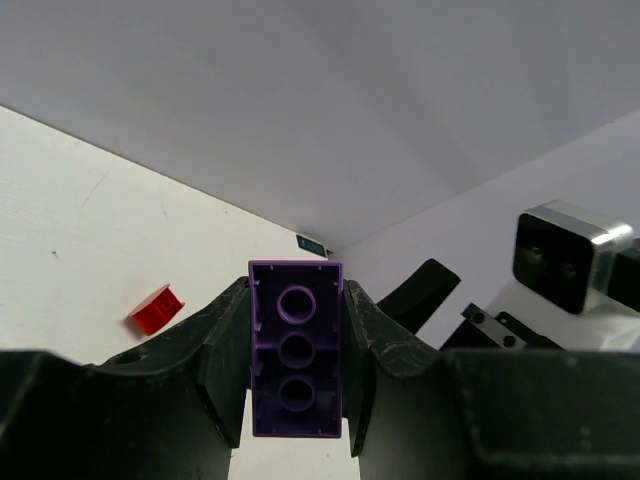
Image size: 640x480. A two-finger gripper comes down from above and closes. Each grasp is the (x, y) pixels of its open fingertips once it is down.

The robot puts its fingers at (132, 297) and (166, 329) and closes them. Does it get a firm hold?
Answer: Yes

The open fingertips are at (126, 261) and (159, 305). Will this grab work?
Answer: No

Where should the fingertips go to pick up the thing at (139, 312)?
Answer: [[135, 296], [164, 330]]

